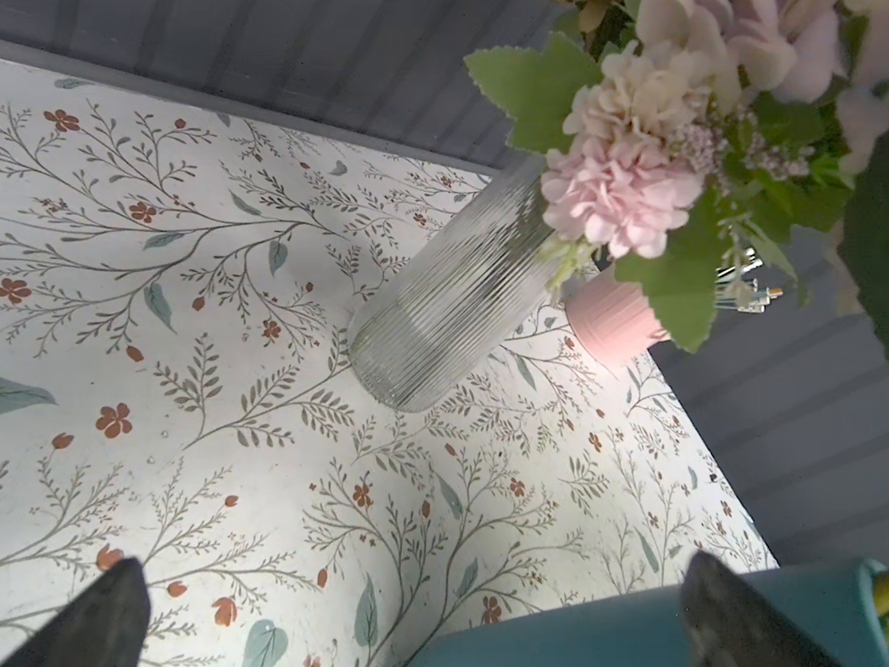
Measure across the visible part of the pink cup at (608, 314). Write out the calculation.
Actual size ≈ 8.6 cm
Opposite edges: (587, 284), (637, 354)
Size in the image = √((637 - 587)² + (354 - 284)²) = 86 px
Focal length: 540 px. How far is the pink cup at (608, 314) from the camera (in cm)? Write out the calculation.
Distance from the camera = focal length × actual size / size in the image = 540 × 8.6 / 86 = 54.0 cm
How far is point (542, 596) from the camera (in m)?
0.361
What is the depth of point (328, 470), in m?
0.317
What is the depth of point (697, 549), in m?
0.494
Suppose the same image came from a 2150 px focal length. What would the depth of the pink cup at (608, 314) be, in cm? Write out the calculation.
Distance from the camera = focal length × actual size / size in the image = 2150 × 8.6 / 86 = 215.0 cm
